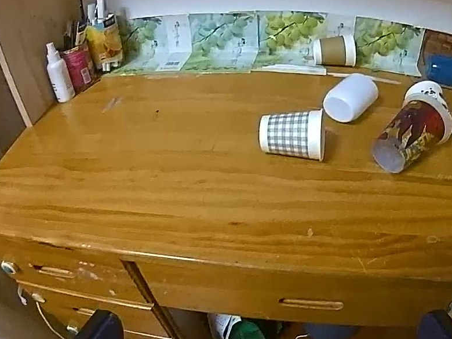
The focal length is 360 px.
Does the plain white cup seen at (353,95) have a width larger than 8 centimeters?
no
